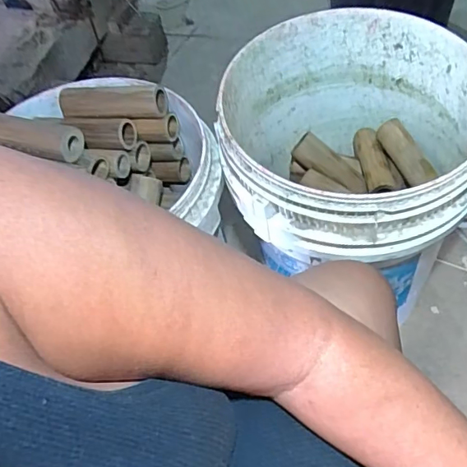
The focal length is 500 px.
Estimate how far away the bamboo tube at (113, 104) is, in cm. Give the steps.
Endpoints: (58, 101), (167, 101)
Physical span ≈ 18.7 cm
Apparent span = 167 - 58 = 109 px
Distance from the camera = focal length * physical span / apparent span = 500 * 18.7 / 109 = 85.8 cm
